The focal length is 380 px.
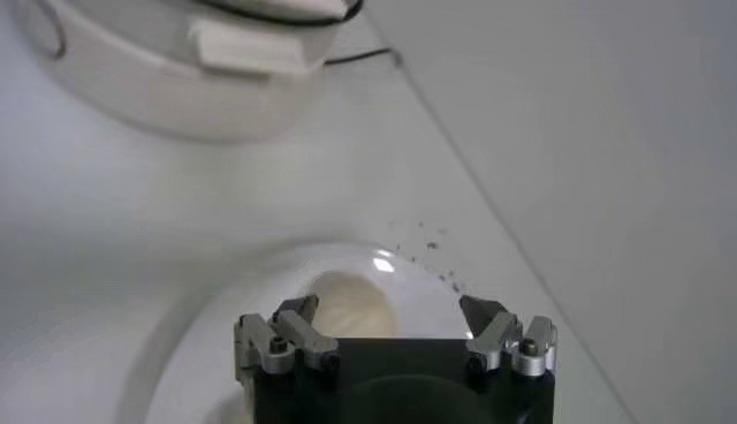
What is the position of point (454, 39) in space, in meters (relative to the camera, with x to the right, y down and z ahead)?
(0.118, -0.251, 0.542)

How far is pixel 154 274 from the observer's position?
0.282 meters

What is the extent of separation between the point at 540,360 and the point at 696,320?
1.155ft

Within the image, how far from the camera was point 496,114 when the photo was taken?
0.530 meters

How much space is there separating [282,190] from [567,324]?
37.0 cm

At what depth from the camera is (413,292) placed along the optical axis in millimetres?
373

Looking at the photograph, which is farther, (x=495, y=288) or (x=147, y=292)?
(x=495, y=288)

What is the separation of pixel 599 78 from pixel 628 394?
0.367 m

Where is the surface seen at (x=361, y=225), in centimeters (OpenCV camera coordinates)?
(-1.2, 1.2, 38.3)

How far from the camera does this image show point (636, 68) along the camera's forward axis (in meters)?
0.396

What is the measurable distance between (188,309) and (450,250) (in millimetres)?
269

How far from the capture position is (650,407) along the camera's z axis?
420mm

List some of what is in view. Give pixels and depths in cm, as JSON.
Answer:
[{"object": "baozi", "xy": [351, 305], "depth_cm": 33.8}]

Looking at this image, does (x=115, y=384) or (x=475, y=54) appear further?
(x=475, y=54)

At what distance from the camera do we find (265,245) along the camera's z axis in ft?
1.074

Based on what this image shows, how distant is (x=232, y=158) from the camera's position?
35.4 cm

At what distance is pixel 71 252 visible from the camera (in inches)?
10.40
